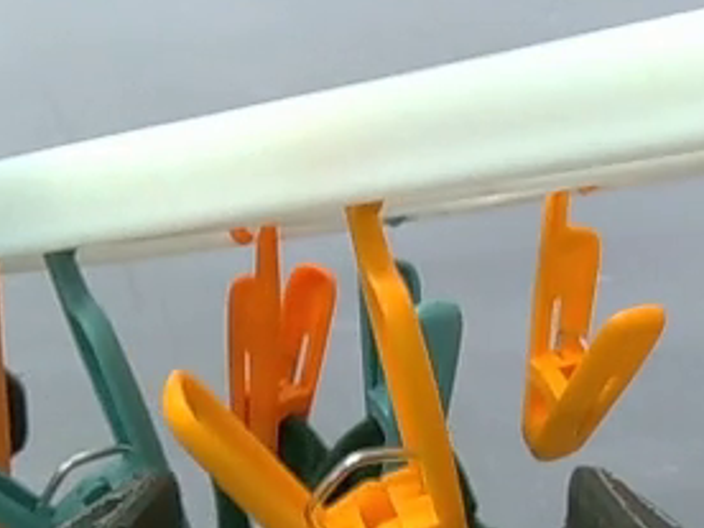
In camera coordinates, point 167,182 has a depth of 124 mm.
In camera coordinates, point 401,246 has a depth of 542 mm.
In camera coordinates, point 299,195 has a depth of 122 mm.
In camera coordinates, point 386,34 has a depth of 499 mm.
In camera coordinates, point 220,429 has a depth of 128 mm.
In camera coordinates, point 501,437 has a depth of 594 mm.
